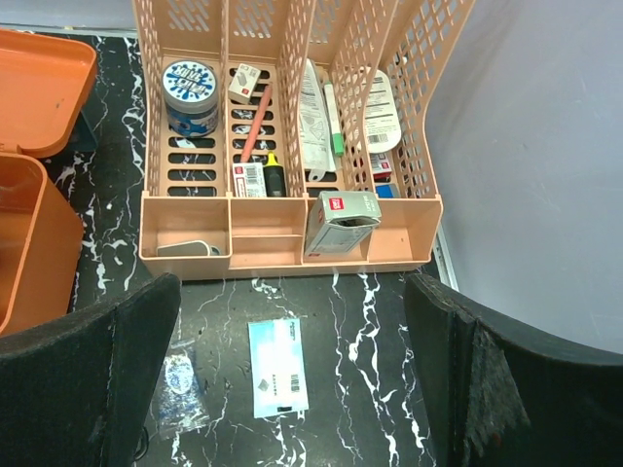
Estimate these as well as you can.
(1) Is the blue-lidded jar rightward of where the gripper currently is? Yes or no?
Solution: No
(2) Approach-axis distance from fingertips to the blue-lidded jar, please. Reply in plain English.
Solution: The blue-lidded jar: 31.9 centimetres.
